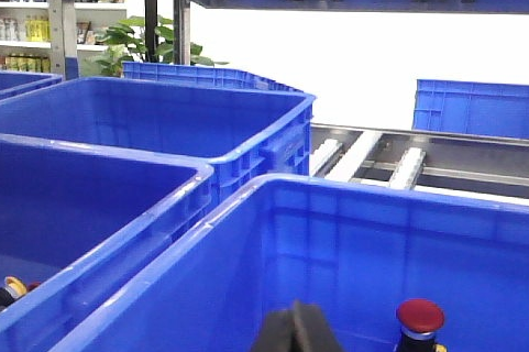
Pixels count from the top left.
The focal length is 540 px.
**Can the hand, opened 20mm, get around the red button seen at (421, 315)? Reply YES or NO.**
NO

